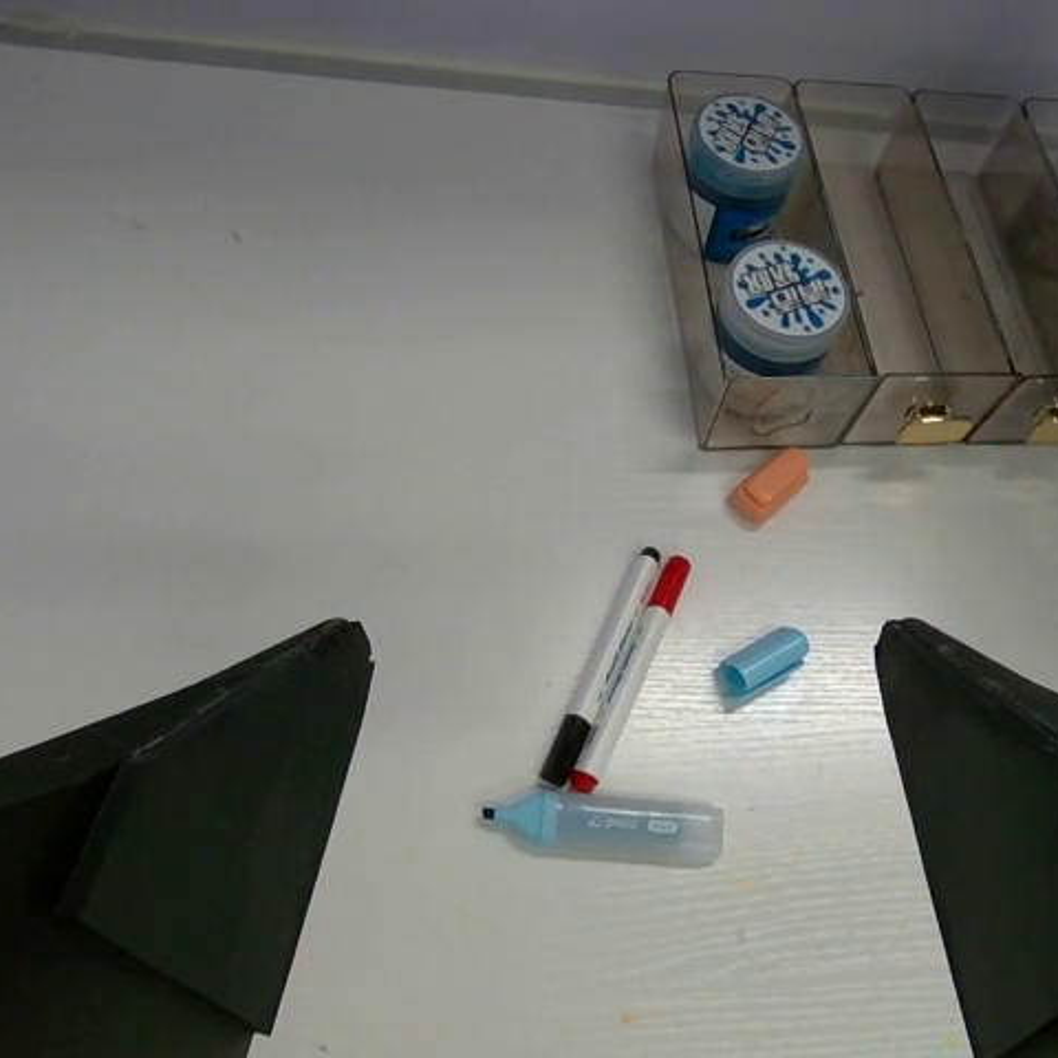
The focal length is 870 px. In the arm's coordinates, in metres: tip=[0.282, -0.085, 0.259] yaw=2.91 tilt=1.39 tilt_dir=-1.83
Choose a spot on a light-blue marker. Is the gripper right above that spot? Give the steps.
Light-blue marker: at (552, 821)
Where the gripper would land: (545, 853)
Gap right in the image ≈ 0.001 m
Gap up in the image ≈ 0.013 m
Image right, in the arm's axes = (cos(yaw), sin(yaw)) = (cos(2.91), sin(2.91)) = (-0.973, 0.230)
Image up, in the arm's axes = (-sin(yaw), cos(yaw)) = (-0.230, -0.973)
Move = gap right * image right + gap up * image up = 0.001 * (-0.973, 0.230) + 0.013 * (-0.230, -0.973) = (-0.004, -0.012) m
Target = tip + move = (0.282, -0.085) + (-0.004, -0.012) = (0.278, -0.097) m
Length of the move = sqrt((-0.004)^2 + (-0.012)^2) = 0.013 m
Lined up (within 0.02 m)? 0.013 < 0.02, so yes
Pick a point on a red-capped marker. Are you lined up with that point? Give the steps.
Red-capped marker: at (671, 585)
Where the gripper would land: (545, 853)
Gap right in the image ≈ 0.053 m
Gap up in the image ≈ 0.124 m
Image right, in the arm's axes = (cos(yaw), sin(yaw)) = (cos(2.91), sin(2.91)) = (-0.973, 0.230)
Image up, in the arm's axes = (-sin(yaw), cos(yaw)) = (-0.230, -0.973)
Move = gap right * image right + gap up * image up = 0.053 * (-0.973, 0.230) + 0.124 * (-0.230, -0.973) = (-0.080, -0.108) m
Target = tip + move = (0.282, -0.085) + (-0.080, -0.108) = (0.202, -0.193) m
Length of the move = sqrt((-0.080)^2 + (-0.108)^2) = 0.134 m
Lined up (within 0.02 m)? 0.134 >= 0.02, so no
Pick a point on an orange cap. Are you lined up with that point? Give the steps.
Orange cap: at (772, 486)
Where the gripper would land: (545, 853)
Gap right in the image ≈ 0.104 m
Gap up in the image ≈ 0.179 m
Image right, in the arm's axes = (cos(yaw), sin(yaw)) = (cos(2.91), sin(2.91)) = (-0.973, 0.230)
Image up, in the arm's axes = (-sin(yaw), cos(yaw)) = (-0.230, -0.973)
Move = gap right * image right + gap up * image up = 0.104 * (-0.973, 0.230) + 0.179 * (-0.230, -0.973) = (-0.142, -0.150) m
Target = tip + move = (0.282, -0.085) + (-0.142, -0.150) = (0.140, -0.235) m
Length of the move = sqrt((-0.142)^2 + (-0.150)^2) = 0.207 m
Lined up (within 0.02 m)? 0.207 >= 0.02, so no
